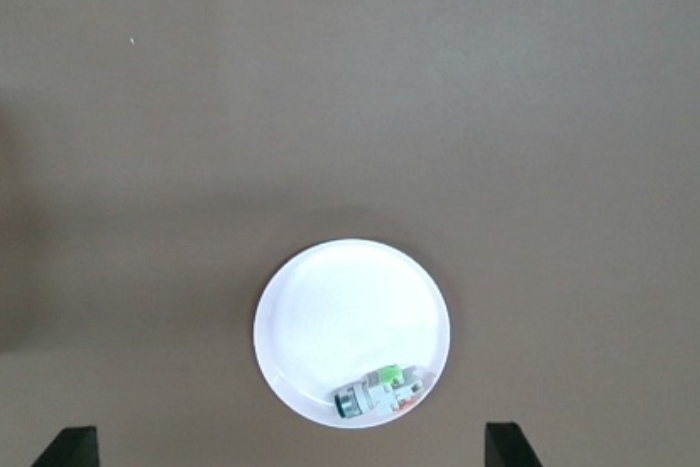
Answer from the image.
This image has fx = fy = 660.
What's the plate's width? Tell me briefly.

The plate is roughly 0.184 m across.

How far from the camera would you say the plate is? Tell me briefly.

The camera is separated from the plate by 0.623 m.

